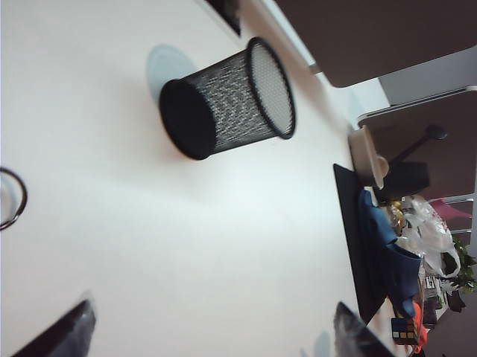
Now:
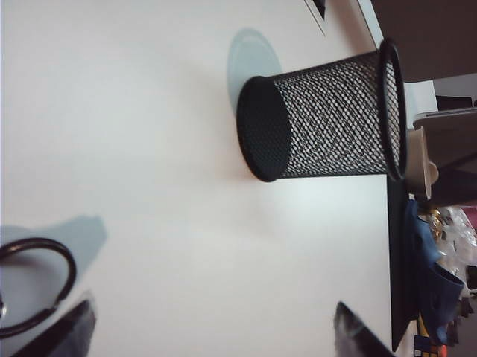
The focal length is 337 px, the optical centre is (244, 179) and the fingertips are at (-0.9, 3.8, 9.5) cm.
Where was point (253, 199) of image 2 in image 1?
[186, 174]
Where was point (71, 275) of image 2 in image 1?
[24, 197]
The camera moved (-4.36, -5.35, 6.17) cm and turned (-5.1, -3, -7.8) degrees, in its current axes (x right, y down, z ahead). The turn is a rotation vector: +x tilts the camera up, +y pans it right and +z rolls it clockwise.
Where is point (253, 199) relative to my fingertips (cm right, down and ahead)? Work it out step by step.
In image 1: (186, 174)
Lens distortion: small
Without the rotation = (186, 174) rotated by (5.1, 3, 7.8) degrees = (207, 137)
Disparity in y = 137 − 199 = -62 px
Pixels from centre = 137 − 179 = -42 px
Depth = (focal length × move down − pixels from centre × move ahead) / disparity = (337 × (-5.35) − (-42) × 6.17) / (-62) = (-1802.95 − (-259.14)) / (-62) = -1543.81 / (-62) = 24.9 cm
Right of the camera = (x − centre x) × depth / focal length = (253 − 244) × 24.9 / 337 = 0.7 cm
Down from the camera = (y − centre y) × depth / focal length = (199 − 179) × 24.9 / 337 = 1.5 cm
From the fingertips = (right, down, depth) − fingertips = (0.7, 1.5, 24.9) − (-0.9, 3.8, 9.5) = (1.6, -2.3, 15.4) cm
Would the fingertips close on that exact spot? no
